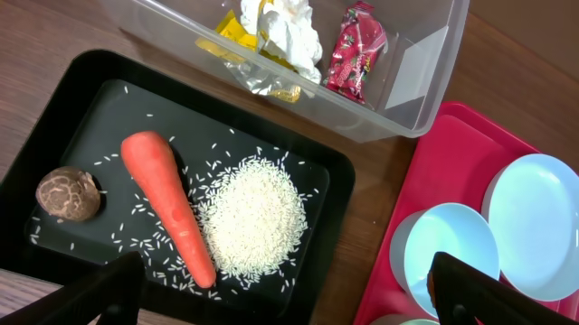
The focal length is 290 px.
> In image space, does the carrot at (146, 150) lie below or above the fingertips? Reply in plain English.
The carrot at (146, 150) appears above the fingertips in the photo.
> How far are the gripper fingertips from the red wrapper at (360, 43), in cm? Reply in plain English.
I estimate 28.9 cm.
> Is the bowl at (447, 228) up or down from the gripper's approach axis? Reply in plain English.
To aim directly at the bowl at (447, 228), the end effector must shift, in its own frame, down.
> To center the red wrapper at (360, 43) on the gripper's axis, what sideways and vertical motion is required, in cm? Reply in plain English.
Move 7.7 cm right and 4.9 cm up.
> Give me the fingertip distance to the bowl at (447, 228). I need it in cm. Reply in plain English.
Distance is 31.6 cm.
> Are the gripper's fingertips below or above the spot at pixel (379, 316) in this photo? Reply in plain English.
In the photo, the gripper's fingertips are above the spot at pixel (379, 316).
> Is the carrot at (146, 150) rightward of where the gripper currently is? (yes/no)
No.
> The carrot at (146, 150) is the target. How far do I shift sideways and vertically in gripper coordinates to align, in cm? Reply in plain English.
Move the gripper 12.0 cm left and 2.5 cm down.
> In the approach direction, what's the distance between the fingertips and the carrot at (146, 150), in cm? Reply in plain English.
It's 15.3 cm.
